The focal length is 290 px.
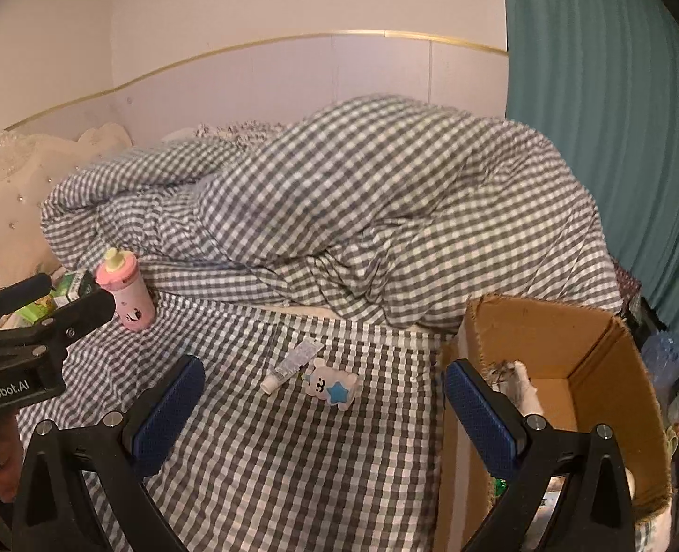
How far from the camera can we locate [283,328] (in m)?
0.44

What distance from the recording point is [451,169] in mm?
368

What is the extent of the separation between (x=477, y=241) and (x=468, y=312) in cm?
12.8

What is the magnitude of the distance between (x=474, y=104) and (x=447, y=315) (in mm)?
997

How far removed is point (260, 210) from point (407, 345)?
0.964 ft

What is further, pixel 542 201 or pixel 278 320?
pixel 278 320

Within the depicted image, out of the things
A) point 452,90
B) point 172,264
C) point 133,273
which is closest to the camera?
point 133,273

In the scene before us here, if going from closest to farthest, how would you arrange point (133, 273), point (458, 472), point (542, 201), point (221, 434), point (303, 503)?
point (458, 472), point (303, 503), point (221, 434), point (542, 201), point (133, 273)

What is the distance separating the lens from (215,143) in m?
0.56

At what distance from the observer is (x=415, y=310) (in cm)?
40.7

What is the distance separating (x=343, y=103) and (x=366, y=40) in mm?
833

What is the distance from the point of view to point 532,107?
88.7 cm

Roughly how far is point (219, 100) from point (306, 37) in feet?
1.63

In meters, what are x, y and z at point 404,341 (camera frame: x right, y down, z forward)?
(0.100, 0.099, 0.424)

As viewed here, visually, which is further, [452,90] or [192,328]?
[452,90]

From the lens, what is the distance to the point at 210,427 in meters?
0.31

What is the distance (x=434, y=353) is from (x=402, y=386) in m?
0.07

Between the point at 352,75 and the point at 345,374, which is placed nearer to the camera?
the point at 345,374

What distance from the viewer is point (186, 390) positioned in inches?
3.51

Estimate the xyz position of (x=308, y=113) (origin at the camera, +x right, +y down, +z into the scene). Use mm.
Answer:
(-123, -688, 1081)

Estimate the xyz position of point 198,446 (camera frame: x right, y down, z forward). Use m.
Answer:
(-0.173, 0.214, 0.283)

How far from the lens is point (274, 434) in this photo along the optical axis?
312 mm

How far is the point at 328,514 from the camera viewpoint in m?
0.23
